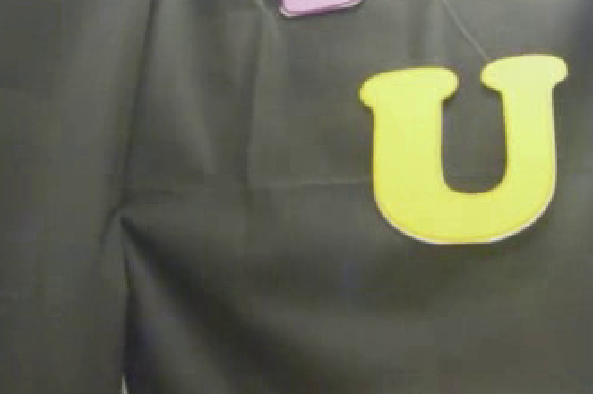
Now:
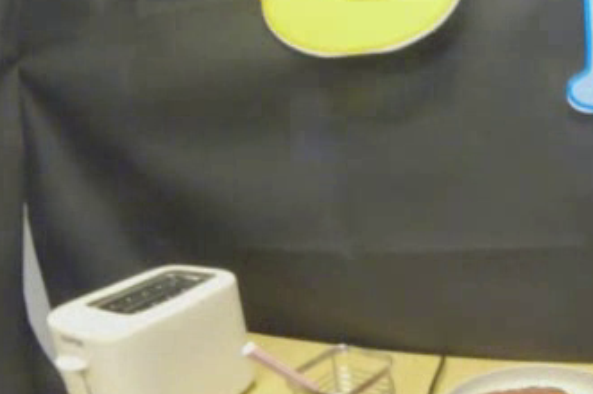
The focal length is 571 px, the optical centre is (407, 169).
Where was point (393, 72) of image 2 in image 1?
[489, 254]
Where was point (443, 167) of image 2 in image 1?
[532, 332]
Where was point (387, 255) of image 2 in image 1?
out of view
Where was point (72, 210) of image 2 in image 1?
[174, 356]
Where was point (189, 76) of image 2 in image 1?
[301, 243]
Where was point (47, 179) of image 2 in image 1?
[144, 320]
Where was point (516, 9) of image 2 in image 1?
out of view
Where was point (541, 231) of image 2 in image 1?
out of view
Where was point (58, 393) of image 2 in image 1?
out of view
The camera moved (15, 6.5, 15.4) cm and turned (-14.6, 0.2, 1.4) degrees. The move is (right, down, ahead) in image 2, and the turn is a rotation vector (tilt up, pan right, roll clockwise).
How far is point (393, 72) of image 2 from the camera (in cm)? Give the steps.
Match in image 1: (489, 254)
Lens distortion: too large to triangulate
Depth ≈ 74.7 cm
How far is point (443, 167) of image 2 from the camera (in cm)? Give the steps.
Match in image 1: (532, 332)
Lens distortion: too large to triangulate
Depth ≈ 74.0 cm
